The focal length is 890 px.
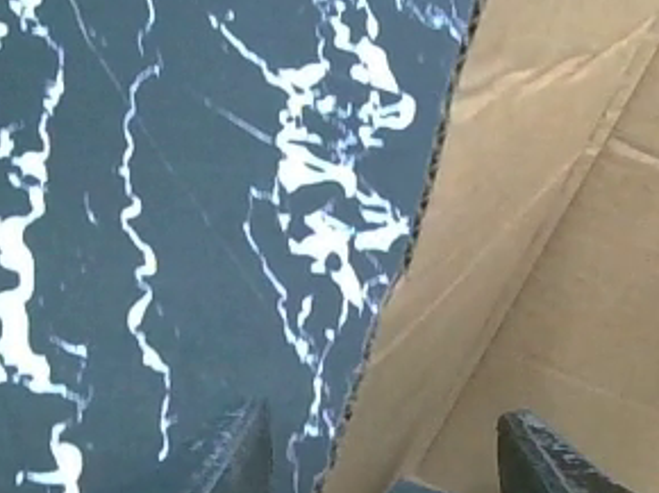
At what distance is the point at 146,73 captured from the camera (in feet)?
1.096

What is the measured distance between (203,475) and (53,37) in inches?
10.59

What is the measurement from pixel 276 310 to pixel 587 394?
0.121 m

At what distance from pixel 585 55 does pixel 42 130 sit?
23.1 cm

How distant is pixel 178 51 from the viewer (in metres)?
0.346

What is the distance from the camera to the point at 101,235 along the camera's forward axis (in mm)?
282

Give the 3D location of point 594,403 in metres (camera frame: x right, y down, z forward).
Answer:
(0.054, 0.032, 0.175)

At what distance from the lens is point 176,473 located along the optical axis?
106 millimetres

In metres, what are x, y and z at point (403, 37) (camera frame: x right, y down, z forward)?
(0.032, -0.087, 0.379)

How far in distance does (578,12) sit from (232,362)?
6.82 inches

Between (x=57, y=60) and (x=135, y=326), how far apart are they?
0.393 ft

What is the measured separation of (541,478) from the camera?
10.7 centimetres

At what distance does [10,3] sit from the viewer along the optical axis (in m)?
0.346

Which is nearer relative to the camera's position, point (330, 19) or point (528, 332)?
point (528, 332)

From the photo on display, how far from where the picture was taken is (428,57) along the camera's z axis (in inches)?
14.69

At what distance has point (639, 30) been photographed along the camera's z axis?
118 millimetres

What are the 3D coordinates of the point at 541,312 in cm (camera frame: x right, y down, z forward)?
(4.0, 1.2, 16.4)

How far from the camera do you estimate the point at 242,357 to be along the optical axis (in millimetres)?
261

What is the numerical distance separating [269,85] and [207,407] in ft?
0.467

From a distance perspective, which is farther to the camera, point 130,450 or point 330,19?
point 330,19

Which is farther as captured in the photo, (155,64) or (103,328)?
(155,64)

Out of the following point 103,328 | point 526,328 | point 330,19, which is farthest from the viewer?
point 330,19

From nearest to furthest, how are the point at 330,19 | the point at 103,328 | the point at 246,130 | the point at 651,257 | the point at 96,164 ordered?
the point at 651,257 < the point at 103,328 < the point at 96,164 < the point at 246,130 < the point at 330,19
